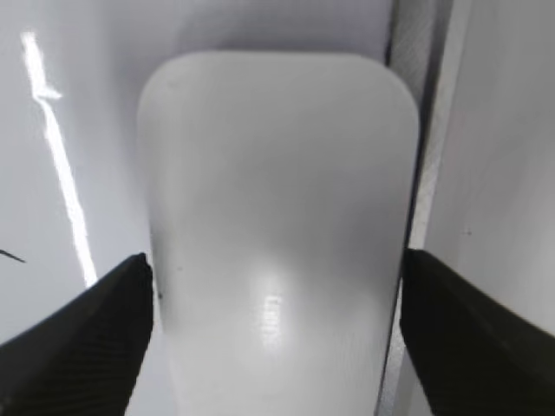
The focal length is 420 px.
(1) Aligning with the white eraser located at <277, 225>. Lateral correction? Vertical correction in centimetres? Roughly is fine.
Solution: Needs 0 cm to the right and 2 cm up to point at the white eraser located at <277, 225>.
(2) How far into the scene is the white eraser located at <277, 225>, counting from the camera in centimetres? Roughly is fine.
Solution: Roughly 10 cm from the viewpoint.
